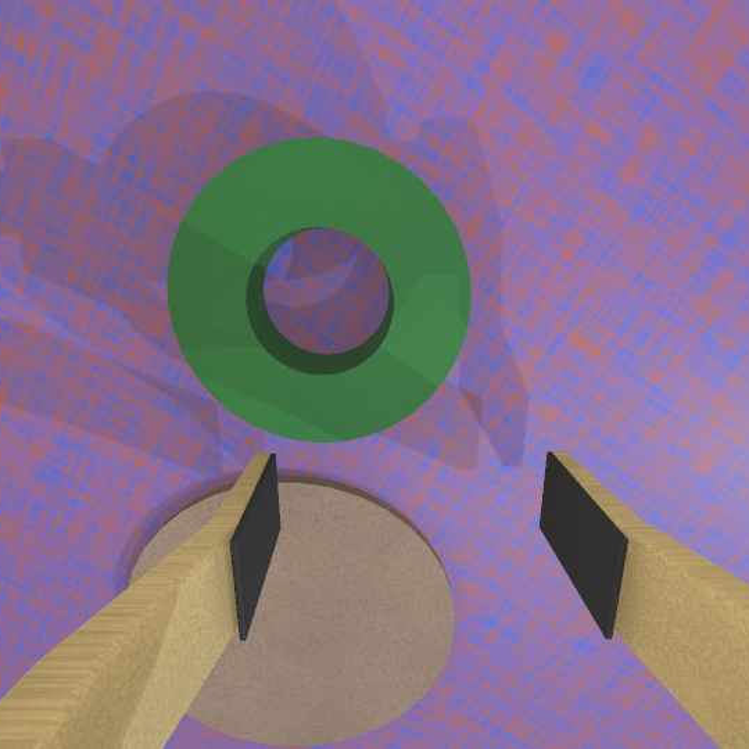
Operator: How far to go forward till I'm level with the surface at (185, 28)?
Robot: Around 1.2 centimetres
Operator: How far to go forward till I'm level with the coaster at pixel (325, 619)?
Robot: Around 1.1 centimetres
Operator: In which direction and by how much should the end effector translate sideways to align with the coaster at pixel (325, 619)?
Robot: Left: 2.4 centimetres
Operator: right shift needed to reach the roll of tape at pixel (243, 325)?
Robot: No
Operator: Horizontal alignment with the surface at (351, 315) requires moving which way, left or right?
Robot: Left
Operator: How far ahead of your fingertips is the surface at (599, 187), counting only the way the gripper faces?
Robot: Around 1.4 centimetres
